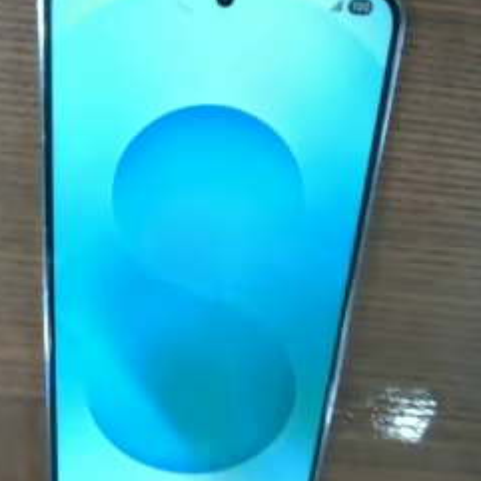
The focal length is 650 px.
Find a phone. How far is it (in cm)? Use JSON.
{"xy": [220, 66], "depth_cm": 13.1}
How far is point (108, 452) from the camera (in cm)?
16.8
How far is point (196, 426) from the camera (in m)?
0.164
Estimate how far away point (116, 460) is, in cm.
16.9
